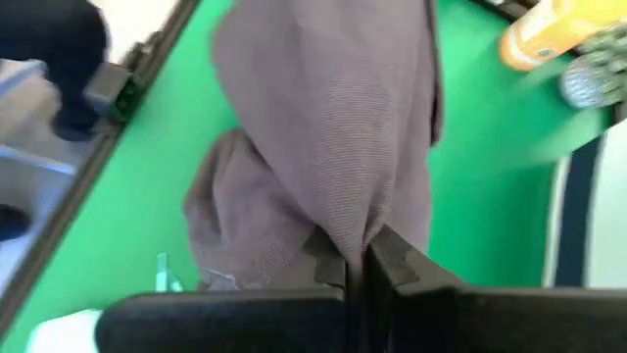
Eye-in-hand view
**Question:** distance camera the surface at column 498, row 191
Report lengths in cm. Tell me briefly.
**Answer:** It's roughly 48.0 centimetres from the lens.

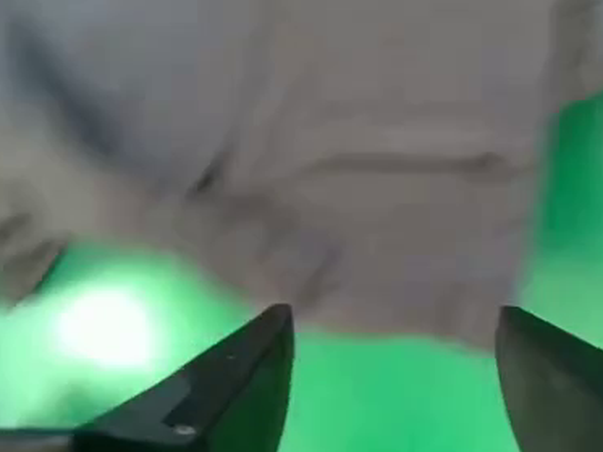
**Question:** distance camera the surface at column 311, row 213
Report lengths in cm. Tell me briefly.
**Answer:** It's roughly 13.9 centimetres from the lens.

